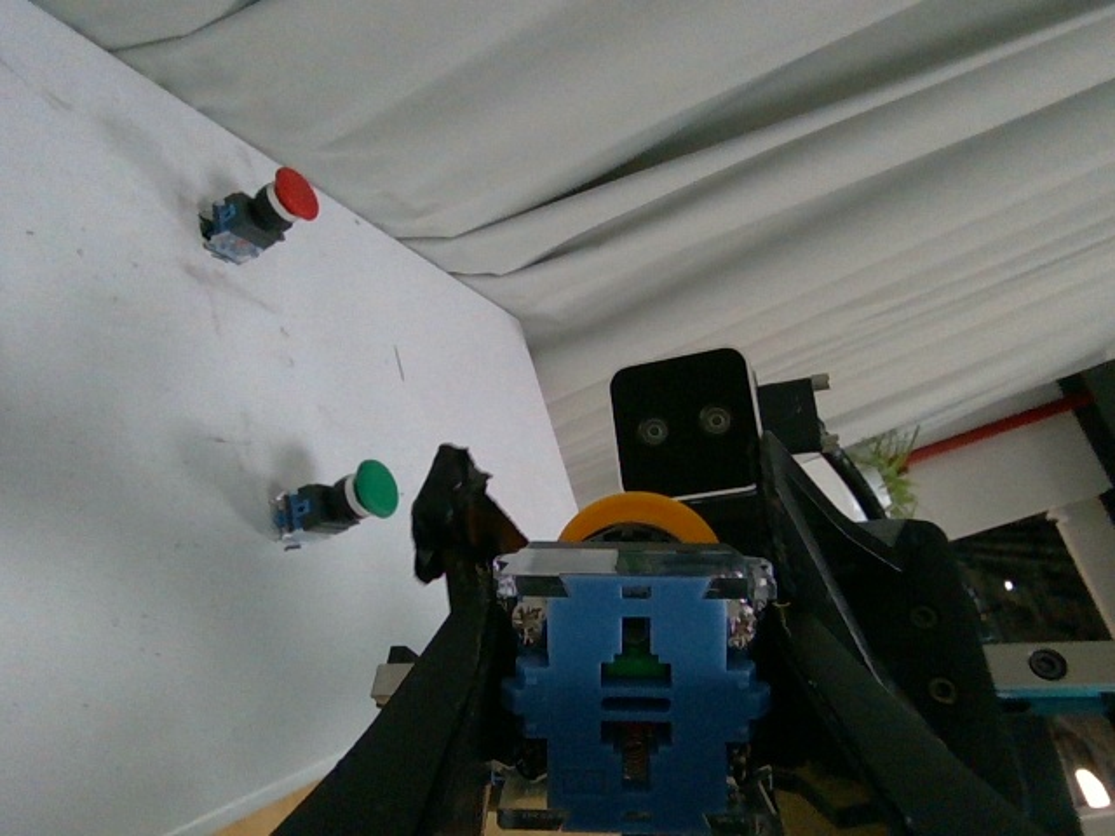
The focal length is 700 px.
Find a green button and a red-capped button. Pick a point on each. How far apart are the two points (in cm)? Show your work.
Green button: pixel (377, 492), depth ≈ 42.9 cm
Red-capped button: pixel (297, 195), depth ≈ 46.2 cm
Gap in the image plane ≈ 20.5 cm
Depth gap = 46.2 - 42.9 = 3.3 cm
Distance = sqrt(gap in the image plane^2 + depth gap^2) = sqrt(20.5^2 + 3.3^2) = 20.8 cm
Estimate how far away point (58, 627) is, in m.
0.30
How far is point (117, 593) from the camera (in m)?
0.33
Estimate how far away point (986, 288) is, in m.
1.21
